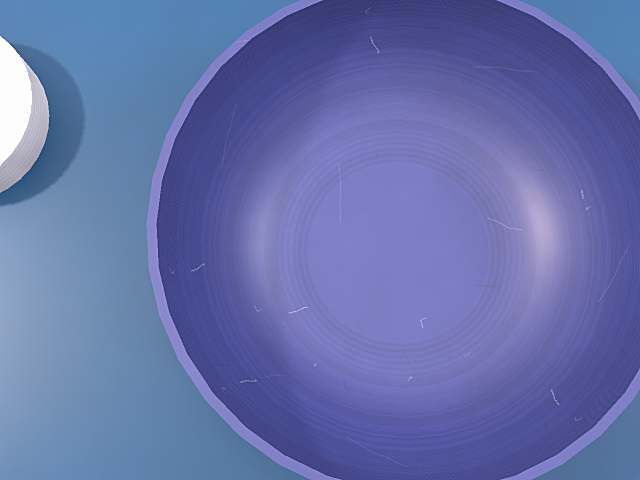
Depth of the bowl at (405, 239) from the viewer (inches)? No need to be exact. ~11 in.
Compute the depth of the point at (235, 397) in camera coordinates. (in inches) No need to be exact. ~10 in.
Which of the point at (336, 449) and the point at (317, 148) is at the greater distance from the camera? The point at (317, 148).
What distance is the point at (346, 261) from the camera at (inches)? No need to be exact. ~11 in.
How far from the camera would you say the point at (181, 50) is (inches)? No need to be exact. ~12 in.
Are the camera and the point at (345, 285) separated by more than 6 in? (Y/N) Y.
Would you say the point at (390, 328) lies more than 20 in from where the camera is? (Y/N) N.
